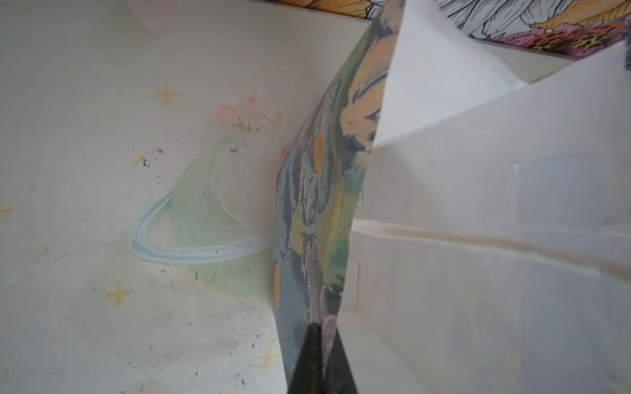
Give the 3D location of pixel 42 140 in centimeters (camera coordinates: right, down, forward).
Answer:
(-28.3, -5.5, 27.2)

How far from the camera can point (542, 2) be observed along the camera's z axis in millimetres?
349

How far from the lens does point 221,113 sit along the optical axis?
31.2 cm

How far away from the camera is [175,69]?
0.30m

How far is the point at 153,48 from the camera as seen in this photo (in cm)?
29.7

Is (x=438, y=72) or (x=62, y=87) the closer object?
(x=438, y=72)

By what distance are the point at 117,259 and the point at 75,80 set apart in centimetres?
18.6

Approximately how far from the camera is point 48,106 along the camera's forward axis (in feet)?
0.90

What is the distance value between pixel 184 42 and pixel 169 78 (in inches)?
1.78

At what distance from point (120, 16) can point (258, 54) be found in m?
0.15

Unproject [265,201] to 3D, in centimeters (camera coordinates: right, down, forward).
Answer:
(-6.3, 0.5, 32.0)

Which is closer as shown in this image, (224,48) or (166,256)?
(166,256)

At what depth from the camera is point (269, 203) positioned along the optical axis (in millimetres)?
321

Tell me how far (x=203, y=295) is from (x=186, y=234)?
0.231 feet

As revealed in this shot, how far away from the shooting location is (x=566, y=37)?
16.68 inches

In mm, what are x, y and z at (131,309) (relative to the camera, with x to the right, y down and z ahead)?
(-203, 117, 286)

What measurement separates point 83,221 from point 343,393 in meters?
0.33

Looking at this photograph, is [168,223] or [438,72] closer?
[438,72]

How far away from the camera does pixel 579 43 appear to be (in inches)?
17.24

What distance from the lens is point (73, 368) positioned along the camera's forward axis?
0.27 metres

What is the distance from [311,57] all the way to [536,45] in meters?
0.43
